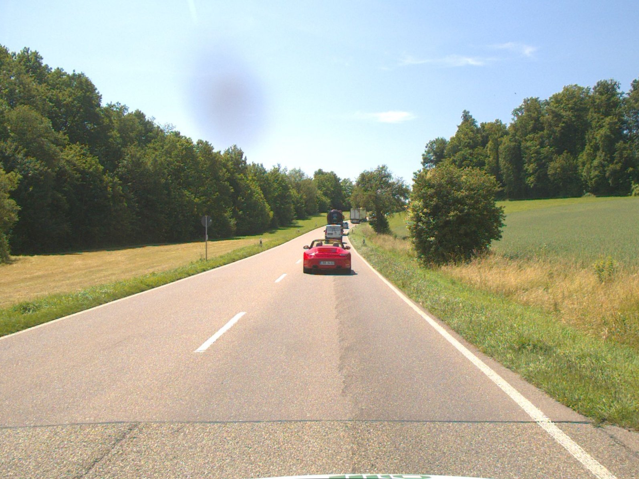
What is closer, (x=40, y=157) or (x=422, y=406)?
(x=422, y=406)

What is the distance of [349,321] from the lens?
11.7 m

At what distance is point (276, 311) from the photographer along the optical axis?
43.3ft

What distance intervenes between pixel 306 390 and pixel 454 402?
1.47 m

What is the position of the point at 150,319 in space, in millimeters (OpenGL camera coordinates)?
(-3180, -1427, -12280)

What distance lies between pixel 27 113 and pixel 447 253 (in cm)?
6527

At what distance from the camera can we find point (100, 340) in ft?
32.6

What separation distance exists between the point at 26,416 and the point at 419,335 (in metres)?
5.92

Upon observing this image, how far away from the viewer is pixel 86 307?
14.4 meters

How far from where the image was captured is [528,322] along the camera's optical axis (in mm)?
11409

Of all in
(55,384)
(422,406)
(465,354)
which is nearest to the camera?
(422,406)

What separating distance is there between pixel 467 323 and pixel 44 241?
78466 mm

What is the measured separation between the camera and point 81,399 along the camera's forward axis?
20.7ft

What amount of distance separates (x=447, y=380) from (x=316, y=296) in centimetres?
944

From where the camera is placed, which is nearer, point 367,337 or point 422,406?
point 422,406

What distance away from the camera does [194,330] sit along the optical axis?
10.6 m

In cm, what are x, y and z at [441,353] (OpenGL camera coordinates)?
(161, -144, -846)

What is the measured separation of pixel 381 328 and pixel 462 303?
3.06 m

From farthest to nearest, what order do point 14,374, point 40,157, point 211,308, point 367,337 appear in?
point 40,157 > point 211,308 > point 367,337 > point 14,374

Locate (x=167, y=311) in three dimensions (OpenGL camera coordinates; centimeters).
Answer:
(-310, -141, -1337)

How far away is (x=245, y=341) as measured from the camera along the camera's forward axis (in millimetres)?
9460

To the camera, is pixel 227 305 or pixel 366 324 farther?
pixel 227 305

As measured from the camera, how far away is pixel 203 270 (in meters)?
27.6
